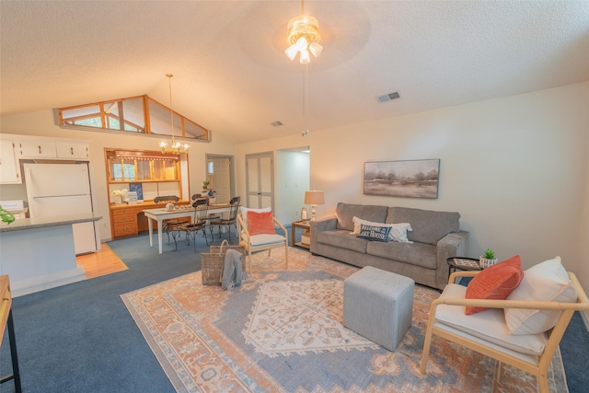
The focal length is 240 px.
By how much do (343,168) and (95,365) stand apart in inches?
162

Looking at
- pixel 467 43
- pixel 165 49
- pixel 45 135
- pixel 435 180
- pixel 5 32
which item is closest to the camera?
pixel 5 32

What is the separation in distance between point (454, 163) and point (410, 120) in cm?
90

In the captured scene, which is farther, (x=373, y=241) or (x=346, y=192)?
(x=346, y=192)

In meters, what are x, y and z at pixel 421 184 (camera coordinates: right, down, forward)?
(1.93, -0.18, 3.60)

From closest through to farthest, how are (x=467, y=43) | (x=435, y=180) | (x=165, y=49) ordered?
(x=467, y=43) → (x=165, y=49) → (x=435, y=180)

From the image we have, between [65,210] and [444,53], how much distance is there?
5.88m

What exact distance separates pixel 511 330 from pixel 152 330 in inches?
104

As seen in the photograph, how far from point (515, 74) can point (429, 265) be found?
2.29 m

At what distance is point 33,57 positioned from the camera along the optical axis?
2305mm

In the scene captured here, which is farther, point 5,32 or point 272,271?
point 272,271

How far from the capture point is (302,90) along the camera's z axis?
3.68 metres

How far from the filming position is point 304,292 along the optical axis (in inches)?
108

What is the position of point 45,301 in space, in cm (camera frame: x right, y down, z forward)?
(-274, 115, 260)

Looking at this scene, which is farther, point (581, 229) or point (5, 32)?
point (581, 229)

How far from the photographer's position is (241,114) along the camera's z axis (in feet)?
16.1

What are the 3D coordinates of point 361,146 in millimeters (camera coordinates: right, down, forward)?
(1204, -897, 4262)

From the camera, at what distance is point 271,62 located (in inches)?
123

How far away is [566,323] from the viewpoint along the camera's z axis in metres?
1.19

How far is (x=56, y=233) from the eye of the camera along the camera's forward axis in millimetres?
3023

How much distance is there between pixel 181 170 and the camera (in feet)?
20.6

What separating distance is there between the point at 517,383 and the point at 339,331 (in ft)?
3.89

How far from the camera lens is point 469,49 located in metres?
2.38
